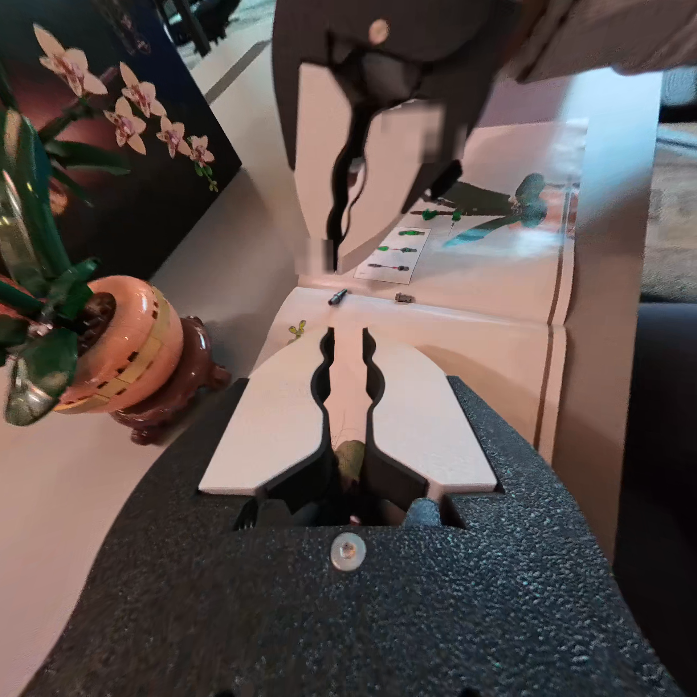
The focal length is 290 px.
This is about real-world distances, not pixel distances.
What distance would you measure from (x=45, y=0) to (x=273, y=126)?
0.22 m

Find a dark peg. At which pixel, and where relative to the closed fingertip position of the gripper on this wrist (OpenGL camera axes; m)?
[336, 297], offset (-0.008, 0.027, -0.063)

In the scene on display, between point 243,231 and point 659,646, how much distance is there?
41.6cm

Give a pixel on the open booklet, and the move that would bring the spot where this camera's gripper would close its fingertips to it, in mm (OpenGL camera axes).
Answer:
(471, 339), offset (71, -3, -26)

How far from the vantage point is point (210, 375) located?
0.19 m

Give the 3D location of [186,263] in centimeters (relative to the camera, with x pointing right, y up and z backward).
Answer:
(-15.7, 8.2, -28.4)

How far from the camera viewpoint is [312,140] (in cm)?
13.6

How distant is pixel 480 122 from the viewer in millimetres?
265

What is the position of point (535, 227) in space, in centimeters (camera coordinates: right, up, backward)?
(12.5, 8.1, -19.5)

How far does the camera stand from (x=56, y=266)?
0.463ft

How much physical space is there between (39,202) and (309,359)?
0.15 metres

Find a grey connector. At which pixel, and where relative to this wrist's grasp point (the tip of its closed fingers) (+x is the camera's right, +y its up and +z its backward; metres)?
(404,297), offset (0.037, 0.025, -0.049)

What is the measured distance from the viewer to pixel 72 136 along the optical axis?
0.703 ft

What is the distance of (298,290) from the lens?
0.738 feet

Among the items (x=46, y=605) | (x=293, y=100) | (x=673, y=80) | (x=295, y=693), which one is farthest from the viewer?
(x=673, y=80)

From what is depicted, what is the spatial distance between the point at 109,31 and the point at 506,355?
0.36 meters

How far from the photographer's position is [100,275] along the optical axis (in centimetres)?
25.1

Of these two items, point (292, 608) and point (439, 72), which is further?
point (439, 72)

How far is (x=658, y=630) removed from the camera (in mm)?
169

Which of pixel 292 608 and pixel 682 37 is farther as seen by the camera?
pixel 682 37
